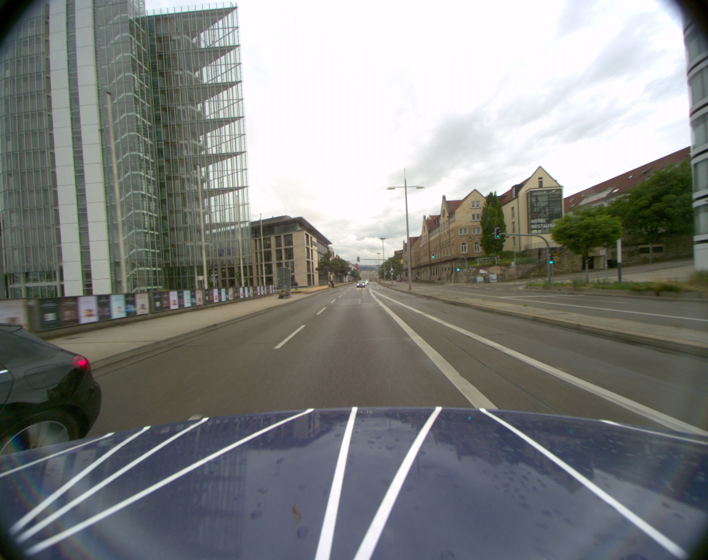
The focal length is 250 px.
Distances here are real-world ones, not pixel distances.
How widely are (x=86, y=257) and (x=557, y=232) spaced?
2972 inches

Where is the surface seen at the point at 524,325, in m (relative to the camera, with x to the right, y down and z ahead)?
(5.59, 1.41, 8.23)

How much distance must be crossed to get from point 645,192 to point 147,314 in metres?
65.4

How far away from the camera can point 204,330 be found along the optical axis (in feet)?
27.7

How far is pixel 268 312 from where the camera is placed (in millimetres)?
14041

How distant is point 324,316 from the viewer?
11662mm

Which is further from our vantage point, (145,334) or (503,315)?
(503,315)

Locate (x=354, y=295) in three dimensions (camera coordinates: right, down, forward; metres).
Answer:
(-0.09, 1.32, 26.30)

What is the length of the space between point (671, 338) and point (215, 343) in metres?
11.1

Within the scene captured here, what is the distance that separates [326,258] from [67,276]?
170 ft

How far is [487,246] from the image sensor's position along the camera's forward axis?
157 ft

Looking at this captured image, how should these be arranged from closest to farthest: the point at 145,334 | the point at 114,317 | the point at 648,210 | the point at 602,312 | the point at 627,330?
the point at 627,330 < the point at 145,334 < the point at 114,317 < the point at 602,312 < the point at 648,210

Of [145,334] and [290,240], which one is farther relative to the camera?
[290,240]

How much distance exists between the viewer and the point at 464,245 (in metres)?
55.4

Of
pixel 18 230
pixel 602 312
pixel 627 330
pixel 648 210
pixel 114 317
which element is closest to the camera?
pixel 627 330

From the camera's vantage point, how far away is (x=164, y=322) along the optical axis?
10436 millimetres

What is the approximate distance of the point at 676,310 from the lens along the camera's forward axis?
10.5 meters

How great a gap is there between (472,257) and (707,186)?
3474 cm

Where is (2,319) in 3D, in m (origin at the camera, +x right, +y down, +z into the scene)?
(-8.53, 0.88, 6.01)

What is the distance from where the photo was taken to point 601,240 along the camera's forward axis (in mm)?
19023

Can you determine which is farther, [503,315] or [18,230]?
[18,230]

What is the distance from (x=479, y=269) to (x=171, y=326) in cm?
4704

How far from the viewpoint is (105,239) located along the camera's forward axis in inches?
1872
